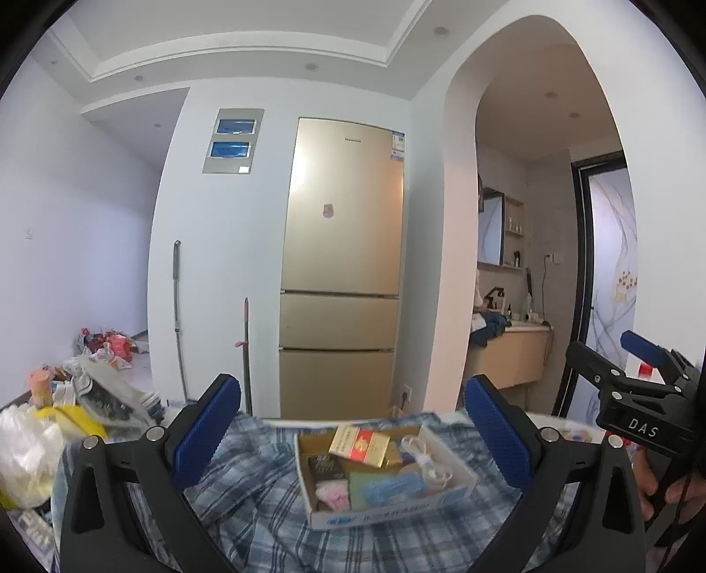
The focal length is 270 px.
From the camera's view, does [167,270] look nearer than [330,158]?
No

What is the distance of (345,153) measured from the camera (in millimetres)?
1122

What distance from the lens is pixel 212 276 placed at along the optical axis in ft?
4.97

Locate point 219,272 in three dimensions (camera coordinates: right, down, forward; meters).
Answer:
(-0.822, -0.153, 1.522)

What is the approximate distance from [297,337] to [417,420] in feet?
2.33

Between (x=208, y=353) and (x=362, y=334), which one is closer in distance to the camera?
(x=362, y=334)

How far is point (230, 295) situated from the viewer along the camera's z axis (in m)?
1.55

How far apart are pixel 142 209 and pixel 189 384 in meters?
2.65

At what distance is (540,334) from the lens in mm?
1565

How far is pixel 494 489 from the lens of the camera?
309 millimetres

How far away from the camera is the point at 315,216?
1.12 m

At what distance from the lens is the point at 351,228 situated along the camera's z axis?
116.1 cm

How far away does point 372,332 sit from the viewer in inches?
48.08

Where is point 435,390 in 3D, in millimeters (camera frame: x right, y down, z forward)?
(469, 531, 1431)

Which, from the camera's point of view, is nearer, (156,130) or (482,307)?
(482,307)

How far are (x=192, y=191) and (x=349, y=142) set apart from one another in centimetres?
106.3

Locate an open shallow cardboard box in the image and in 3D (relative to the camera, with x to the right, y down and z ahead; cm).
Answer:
(449, 492), at (13.2, 26.5, 28.2)

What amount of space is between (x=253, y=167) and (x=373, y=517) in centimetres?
179.1
